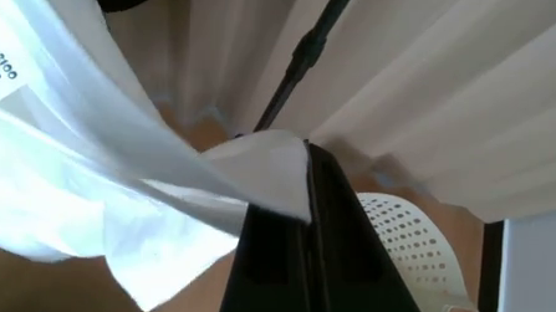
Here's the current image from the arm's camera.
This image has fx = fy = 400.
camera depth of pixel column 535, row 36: 0.67 m.
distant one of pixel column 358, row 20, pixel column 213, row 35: Pixel column 213, row 35.
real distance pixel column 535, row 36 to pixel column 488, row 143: 0.43 m.
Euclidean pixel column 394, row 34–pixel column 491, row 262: 1.05 m.
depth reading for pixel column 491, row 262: 1.43 m.
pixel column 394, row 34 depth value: 0.77 m.
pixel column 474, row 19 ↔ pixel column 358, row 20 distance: 0.21 m.
